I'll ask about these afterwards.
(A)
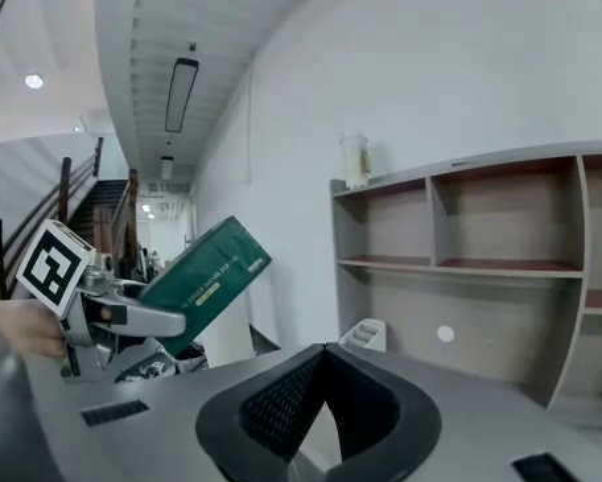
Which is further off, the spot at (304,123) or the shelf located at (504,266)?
the spot at (304,123)
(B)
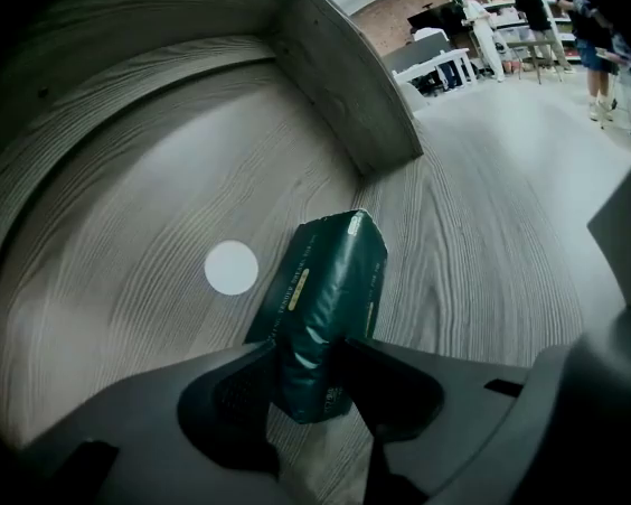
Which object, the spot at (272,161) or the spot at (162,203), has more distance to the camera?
the spot at (272,161)
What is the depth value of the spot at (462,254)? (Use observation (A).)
16.7 inches
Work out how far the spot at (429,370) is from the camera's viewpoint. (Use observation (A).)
2.5 inches
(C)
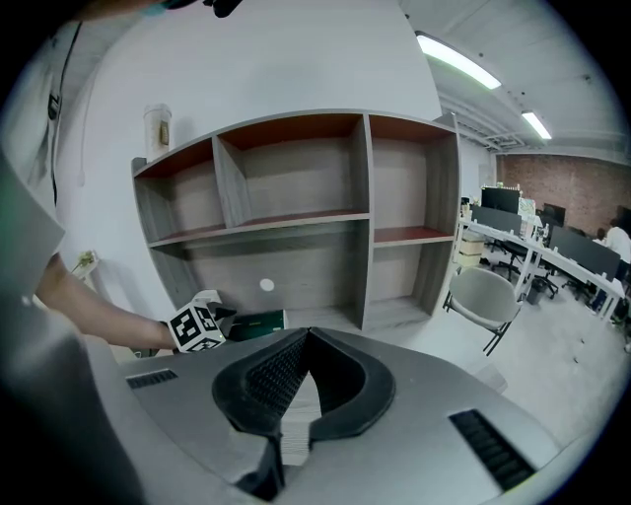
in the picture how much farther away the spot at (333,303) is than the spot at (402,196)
5.0 inches
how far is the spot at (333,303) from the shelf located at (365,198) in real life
15.1 inches
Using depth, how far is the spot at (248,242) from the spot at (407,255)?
21.0 inches
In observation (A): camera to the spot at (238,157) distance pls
68.2 inches
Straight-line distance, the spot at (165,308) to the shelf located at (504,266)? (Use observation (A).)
22.3 inches
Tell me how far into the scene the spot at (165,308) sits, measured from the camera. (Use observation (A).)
7.6 inches
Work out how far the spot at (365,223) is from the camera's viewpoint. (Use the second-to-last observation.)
5.0 inches
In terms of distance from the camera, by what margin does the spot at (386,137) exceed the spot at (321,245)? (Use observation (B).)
5.3 inches
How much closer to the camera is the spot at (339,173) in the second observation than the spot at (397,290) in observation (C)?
9.4 inches
